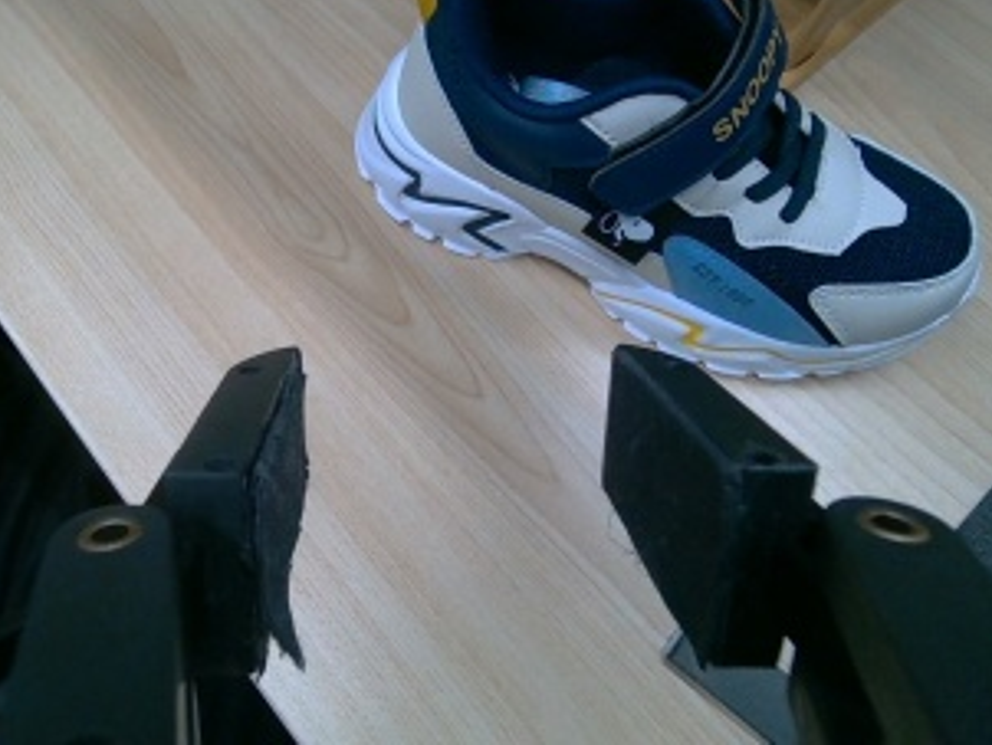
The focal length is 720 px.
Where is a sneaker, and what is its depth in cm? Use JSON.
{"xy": [586, 136], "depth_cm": 20.5}
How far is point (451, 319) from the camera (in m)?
0.27
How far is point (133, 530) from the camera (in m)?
0.07
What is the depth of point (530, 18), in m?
0.24
